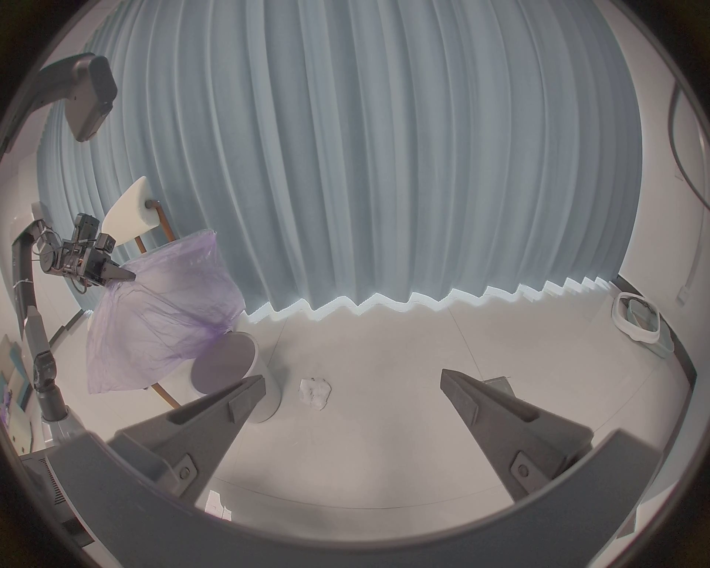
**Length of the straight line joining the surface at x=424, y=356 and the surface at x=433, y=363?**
43 millimeters

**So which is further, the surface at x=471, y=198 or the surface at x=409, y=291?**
The surface at x=409, y=291

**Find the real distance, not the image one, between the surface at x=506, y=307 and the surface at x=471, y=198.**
564 millimeters

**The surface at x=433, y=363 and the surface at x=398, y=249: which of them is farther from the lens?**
The surface at x=398, y=249

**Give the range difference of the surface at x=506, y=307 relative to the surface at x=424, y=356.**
138 millimeters

